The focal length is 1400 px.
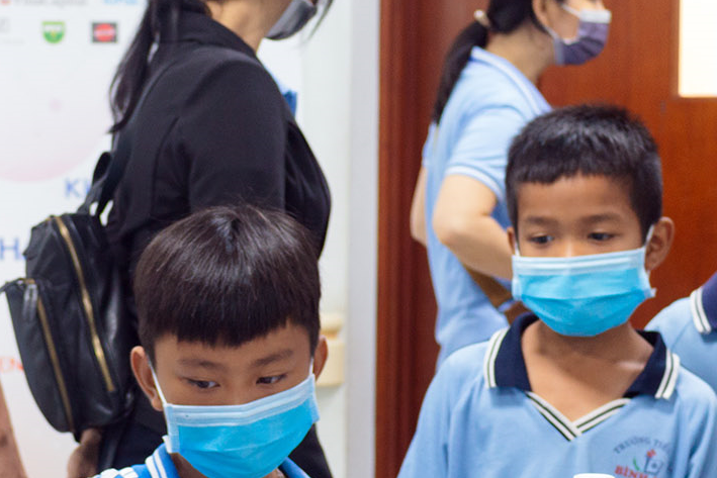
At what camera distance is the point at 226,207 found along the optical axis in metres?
1.73

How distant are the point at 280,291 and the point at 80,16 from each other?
200cm

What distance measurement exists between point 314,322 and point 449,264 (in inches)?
38.6

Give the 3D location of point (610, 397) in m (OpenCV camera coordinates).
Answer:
(0.31, 0.20, 1.75)

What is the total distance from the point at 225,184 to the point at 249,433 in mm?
448

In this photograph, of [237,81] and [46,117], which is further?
[46,117]

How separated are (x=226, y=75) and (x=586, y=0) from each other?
110 centimetres

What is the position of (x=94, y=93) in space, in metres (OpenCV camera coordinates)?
(-0.65, -0.36, 3.43)

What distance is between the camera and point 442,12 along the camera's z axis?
3679 mm

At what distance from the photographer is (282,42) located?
3554 mm

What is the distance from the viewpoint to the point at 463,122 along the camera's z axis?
2.65 m

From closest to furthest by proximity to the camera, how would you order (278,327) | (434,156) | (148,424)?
(278,327), (148,424), (434,156)

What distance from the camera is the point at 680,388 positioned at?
174 centimetres

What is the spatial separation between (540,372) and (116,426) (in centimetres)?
61

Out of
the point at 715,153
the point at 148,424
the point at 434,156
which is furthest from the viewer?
the point at 715,153

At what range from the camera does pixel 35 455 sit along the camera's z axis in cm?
338

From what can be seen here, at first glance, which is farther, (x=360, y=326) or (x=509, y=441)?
(x=360, y=326)

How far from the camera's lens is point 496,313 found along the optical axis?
8.47 feet

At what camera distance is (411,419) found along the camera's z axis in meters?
3.70

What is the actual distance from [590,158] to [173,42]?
0.63m

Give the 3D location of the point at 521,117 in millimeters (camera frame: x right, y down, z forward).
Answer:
(295, -219, 2587)

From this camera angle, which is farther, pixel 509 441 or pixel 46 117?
pixel 46 117

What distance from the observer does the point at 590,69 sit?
11.4 ft
